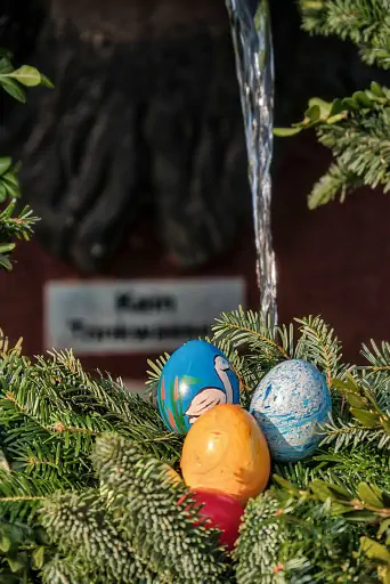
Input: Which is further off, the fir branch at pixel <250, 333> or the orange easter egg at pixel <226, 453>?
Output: The fir branch
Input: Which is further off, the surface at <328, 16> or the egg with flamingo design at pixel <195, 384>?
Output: The surface at <328, 16>
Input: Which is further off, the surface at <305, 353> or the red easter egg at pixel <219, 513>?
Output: The surface at <305, 353>
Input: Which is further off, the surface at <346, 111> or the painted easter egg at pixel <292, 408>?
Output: The surface at <346, 111>
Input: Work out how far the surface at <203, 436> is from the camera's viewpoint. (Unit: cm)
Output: Approx. 67.1 centimetres
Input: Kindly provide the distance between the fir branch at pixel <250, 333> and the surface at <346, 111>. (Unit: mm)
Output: Approx. 180 millimetres
